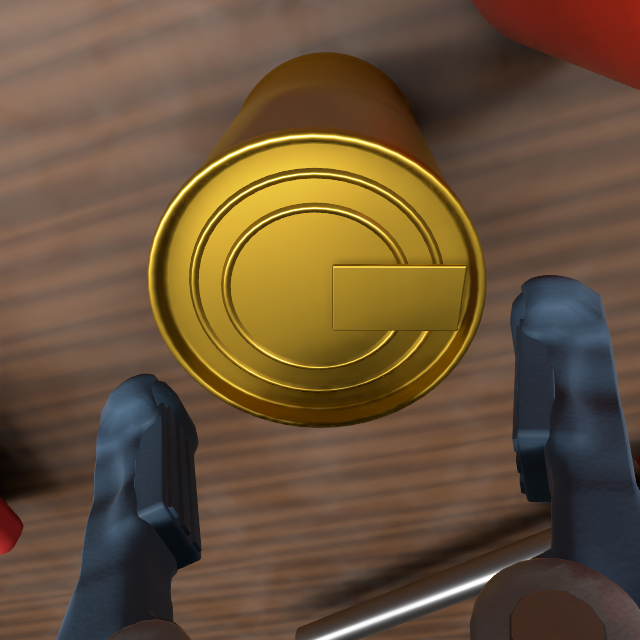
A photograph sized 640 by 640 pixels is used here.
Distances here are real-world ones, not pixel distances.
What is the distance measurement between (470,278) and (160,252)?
56 mm

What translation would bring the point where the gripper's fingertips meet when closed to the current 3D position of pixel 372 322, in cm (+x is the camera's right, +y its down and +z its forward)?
(0.5, -1.0, -1.8)

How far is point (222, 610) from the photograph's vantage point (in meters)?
0.333

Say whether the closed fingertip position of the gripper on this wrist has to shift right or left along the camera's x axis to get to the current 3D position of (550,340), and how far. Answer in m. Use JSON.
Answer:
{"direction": "right", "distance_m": 0.035}

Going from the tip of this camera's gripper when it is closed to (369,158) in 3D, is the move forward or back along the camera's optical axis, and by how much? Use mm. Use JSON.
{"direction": "back", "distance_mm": 32}

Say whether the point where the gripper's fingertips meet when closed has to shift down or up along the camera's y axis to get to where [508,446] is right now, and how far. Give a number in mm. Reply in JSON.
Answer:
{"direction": "down", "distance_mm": 48}

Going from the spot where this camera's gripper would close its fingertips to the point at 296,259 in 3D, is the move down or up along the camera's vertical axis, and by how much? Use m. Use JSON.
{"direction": "up", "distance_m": 0.021}

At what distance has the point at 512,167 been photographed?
0.610 feet

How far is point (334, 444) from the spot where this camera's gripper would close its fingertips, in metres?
0.143

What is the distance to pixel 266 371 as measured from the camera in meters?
0.114

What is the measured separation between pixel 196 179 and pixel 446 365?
0.058 m

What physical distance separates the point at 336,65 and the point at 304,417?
97 mm

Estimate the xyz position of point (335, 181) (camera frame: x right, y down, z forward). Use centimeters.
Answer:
(0.3, -2.3, 9.2)

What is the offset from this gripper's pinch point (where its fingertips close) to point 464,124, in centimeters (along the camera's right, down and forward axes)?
(4.2, -7.4, 5.6)

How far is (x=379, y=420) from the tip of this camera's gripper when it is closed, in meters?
0.132

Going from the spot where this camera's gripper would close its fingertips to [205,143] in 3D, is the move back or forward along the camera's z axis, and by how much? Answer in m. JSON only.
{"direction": "forward", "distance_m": 0.062}

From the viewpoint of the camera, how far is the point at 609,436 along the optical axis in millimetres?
77

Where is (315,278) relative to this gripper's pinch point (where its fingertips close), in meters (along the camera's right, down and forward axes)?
(-0.006, -0.018, -0.020)

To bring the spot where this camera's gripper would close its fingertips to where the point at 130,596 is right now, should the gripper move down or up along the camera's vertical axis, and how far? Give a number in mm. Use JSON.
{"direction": "down", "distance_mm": 30}

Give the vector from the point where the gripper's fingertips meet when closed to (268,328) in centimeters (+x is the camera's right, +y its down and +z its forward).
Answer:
(-1.5, -0.9, -1.4)
